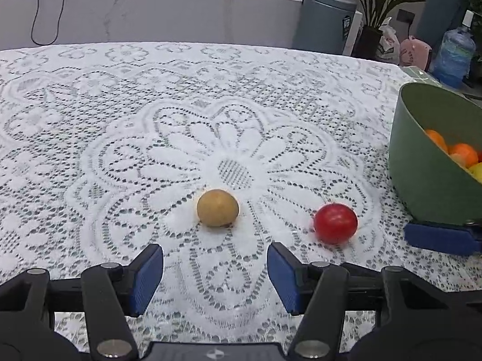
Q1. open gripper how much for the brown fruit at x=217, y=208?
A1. 2.9 cm.

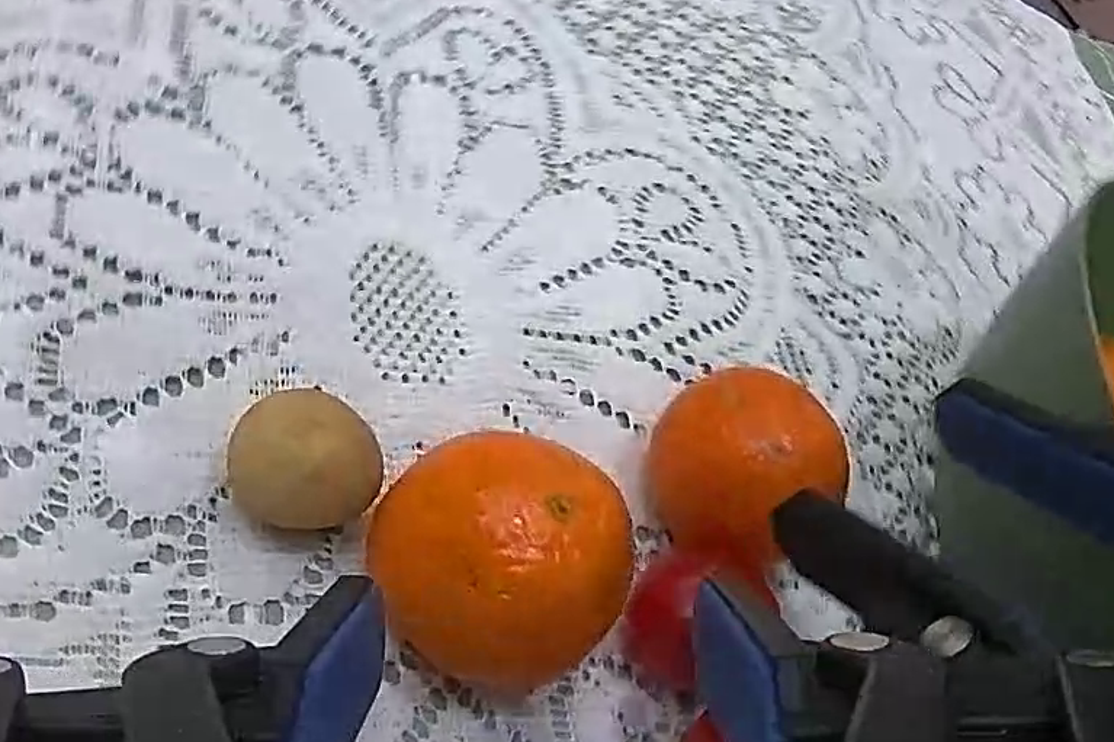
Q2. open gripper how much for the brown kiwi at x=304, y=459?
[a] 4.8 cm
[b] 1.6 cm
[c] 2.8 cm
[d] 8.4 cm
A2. c

